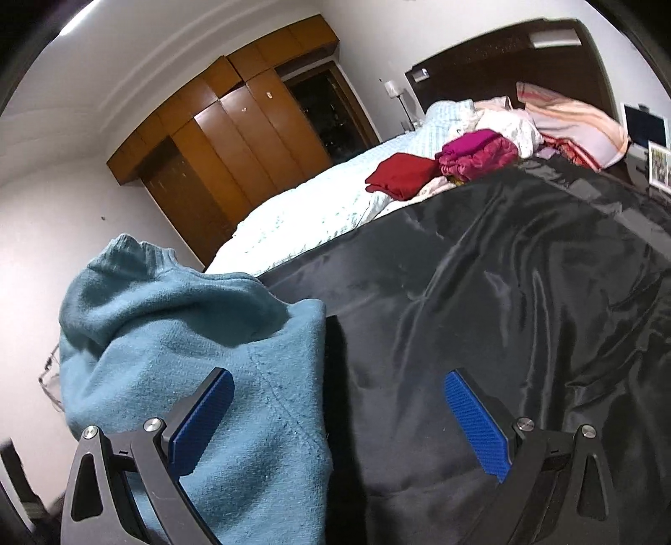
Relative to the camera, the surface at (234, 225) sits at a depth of 311.4 centimetres.
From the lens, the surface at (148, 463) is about 4.3 centimetres away.
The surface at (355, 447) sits 15.1 centimetres from the camera.
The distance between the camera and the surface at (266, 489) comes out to 11.0 centimetres.
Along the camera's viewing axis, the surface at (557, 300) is 14.5 centimetres out.
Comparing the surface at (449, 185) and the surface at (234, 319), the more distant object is the surface at (449, 185).
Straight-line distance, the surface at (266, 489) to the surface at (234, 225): 345.2 centimetres.
